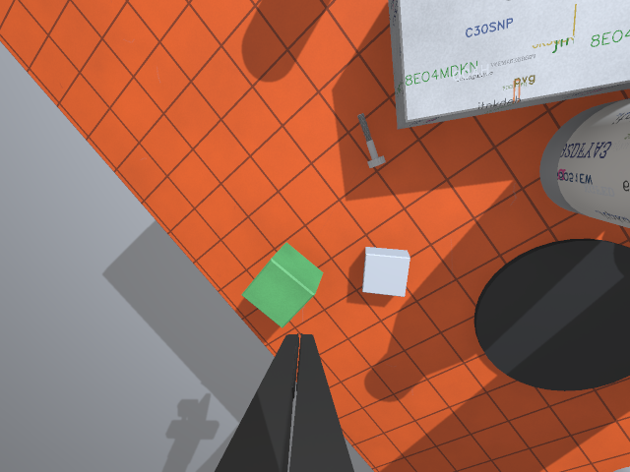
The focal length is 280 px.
What is the Euclidean distance between the bolt near <370, 144> and the coaster near <559, 316>? Tell me briefly.
Answer:
Estimated: 154 millimeters.
What is the Euclidean distance between the cube near <283, 285> and the box near <503, 54>? Tell me briefly.
Answer:
Estimated: 147 millimeters.
What is the Euclidean distance between the block near <386, 271> and the point at <68, 151>? Tell me briefly.
Answer:
Estimated: 1455 millimeters.
What is the Euclidean distance between the point at <104, 467> and the point at <586, 171>? Tell me briefly.
Answer:
Estimated: 2579 millimeters.
What is the Euclidean distance between the point at <30, 174> and the point at <57, 127>? Tell me briefly.
Answer:
Estimated: 277 millimeters.
What is the Euclidean distance between the point at <145, 235> and the point at <358, 73>? Tell me briefly.
Answer:
Estimated: 1255 millimeters.
Which is farther out, the block near <386, 271> or the box near <503, 54>? Tell me briefly.
Answer:
The block, it's more distant.
